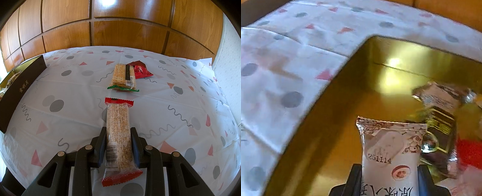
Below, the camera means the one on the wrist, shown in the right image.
Quick one: depth of point (336,46)? No need to be exact.
343 mm
Quick one: point (301,149) or the white packet at (390,176), which is farther out from the camera?
point (301,149)
Point (401,21) and point (257,158): which one is nearer to the camera?
point (257,158)
